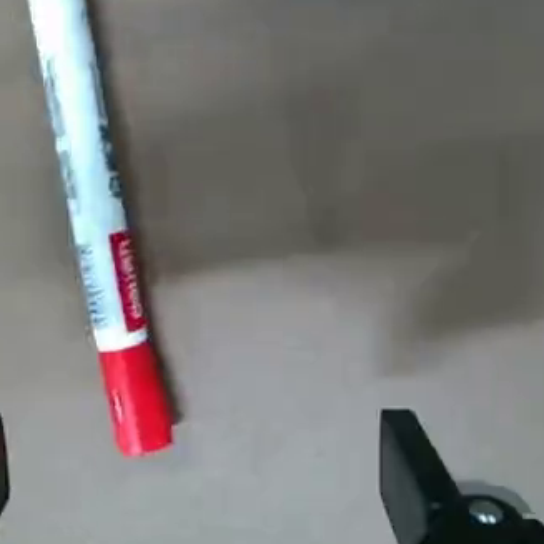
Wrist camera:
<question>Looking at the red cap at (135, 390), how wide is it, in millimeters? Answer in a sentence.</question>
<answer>The true width of the red cap at (135, 390) is 16 mm.</answer>
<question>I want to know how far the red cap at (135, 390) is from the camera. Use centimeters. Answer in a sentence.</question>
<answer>Looking through the camera, the red cap at (135, 390) is about 17.9 cm away.</answer>
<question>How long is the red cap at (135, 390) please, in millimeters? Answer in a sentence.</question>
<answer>Based on the photo, the length of the red cap at (135, 390) is estimated at 29 mm.</answer>
